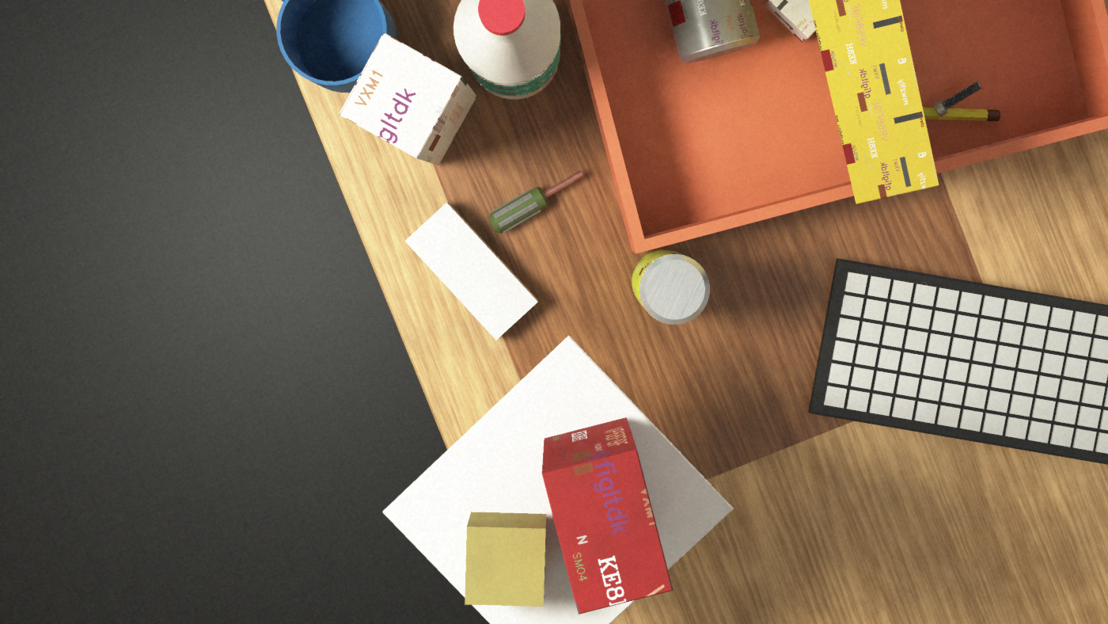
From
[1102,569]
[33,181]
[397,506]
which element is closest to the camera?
[397,506]

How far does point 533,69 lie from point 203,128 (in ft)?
4.052

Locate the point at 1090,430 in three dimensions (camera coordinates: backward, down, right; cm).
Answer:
(-134.9, 9.8, 44.4)

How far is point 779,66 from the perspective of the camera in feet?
4.400

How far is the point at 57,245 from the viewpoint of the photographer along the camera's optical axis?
90.55 inches

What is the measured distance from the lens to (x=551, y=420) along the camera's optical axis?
1181 mm

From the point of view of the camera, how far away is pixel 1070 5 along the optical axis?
51.78 inches

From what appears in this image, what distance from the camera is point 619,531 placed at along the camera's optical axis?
1.027 metres

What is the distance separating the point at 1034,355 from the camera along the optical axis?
1342 millimetres

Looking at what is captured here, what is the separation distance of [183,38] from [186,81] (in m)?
0.059

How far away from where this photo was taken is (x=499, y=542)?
113.2 cm

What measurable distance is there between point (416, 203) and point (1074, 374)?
0.560m

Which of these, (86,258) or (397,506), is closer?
(397,506)

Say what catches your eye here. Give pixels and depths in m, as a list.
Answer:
- screwdriver [526, 205]: 1.333 m
- block [505, 559]: 1.133 m

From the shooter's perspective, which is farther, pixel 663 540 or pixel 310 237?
pixel 310 237

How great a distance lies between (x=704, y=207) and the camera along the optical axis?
1.349 m

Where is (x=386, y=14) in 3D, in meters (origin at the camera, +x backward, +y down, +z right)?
(-1.284, -0.234, -0.132)

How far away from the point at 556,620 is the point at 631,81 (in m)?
0.445
